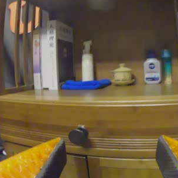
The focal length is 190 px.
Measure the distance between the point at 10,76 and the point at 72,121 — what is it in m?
1.065

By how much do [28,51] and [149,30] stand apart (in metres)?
0.467

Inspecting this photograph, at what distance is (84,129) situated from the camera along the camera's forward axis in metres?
0.403

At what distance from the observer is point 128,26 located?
2.273ft

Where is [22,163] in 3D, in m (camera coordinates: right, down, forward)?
(-0.045, 0.057, 0.110)

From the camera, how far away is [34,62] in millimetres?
669

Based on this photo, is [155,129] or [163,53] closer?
[155,129]

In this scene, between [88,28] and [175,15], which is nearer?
[175,15]

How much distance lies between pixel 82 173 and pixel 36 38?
535mm

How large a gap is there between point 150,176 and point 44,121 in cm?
29.1

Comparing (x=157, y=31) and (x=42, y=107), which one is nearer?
(x=42, y=107)

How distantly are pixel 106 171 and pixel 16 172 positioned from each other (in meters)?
0.368

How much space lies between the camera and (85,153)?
42.3 centimetres

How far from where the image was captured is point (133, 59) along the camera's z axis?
707 mm

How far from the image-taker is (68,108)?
424mm

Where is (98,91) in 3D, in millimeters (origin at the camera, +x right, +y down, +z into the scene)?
(29, 7, 575)

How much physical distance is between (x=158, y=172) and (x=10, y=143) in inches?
16.03

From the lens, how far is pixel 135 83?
70.8 centimetres

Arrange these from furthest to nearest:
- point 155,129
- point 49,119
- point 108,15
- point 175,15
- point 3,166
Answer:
point 108,15 > point 175,15 > point 49,119 > point 155,129 > point 3,166

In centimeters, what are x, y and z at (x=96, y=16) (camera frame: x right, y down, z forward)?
(2.5, -34.4, 72.8)

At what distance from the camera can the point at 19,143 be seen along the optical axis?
19.08 inches

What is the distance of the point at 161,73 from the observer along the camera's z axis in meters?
0.671

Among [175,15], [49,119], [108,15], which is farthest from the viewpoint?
[108,15]
